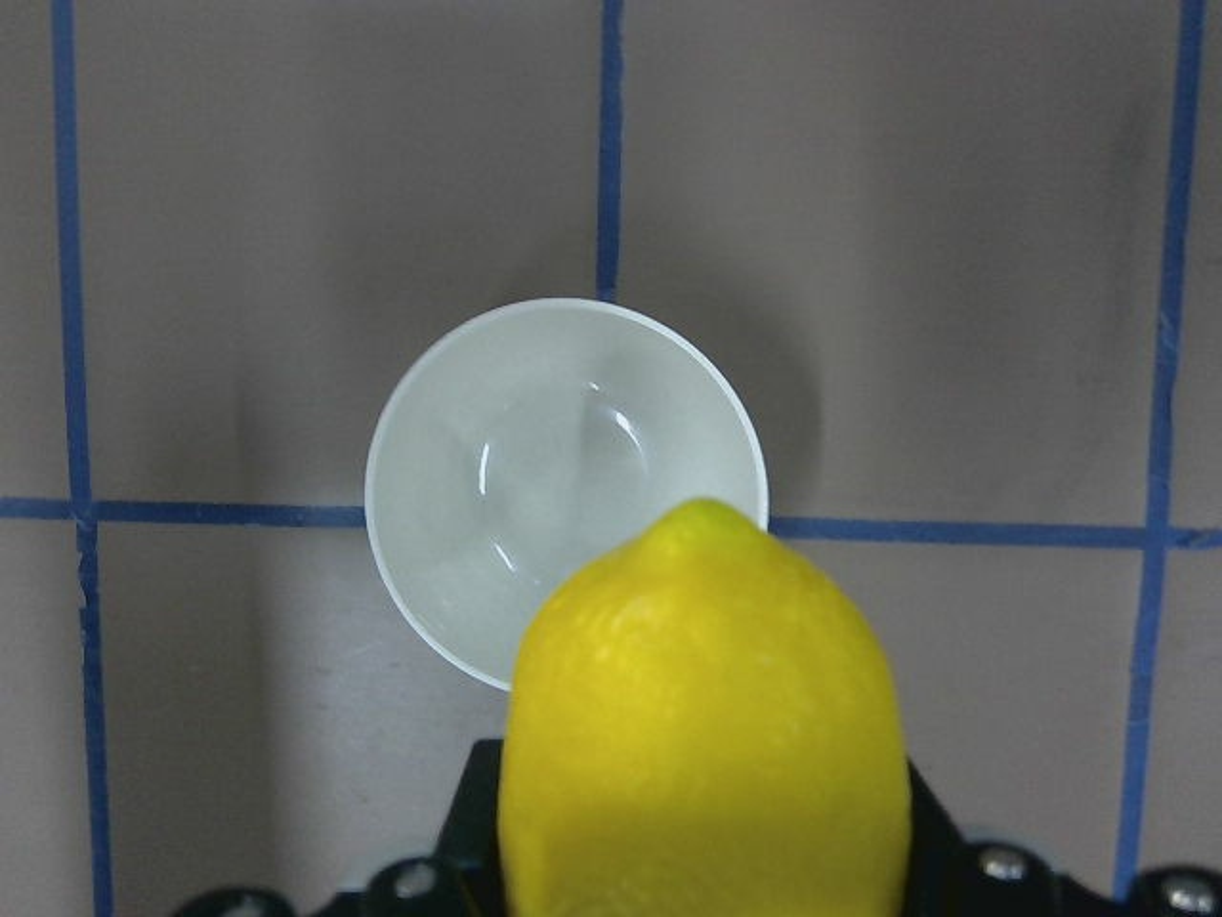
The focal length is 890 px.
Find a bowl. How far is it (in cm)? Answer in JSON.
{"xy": [558, 421], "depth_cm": 39.3}
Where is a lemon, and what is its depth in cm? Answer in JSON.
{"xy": [707, 765], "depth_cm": 11.2}
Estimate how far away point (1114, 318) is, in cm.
37.9
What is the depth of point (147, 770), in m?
0.426
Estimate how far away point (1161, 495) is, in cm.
38.7
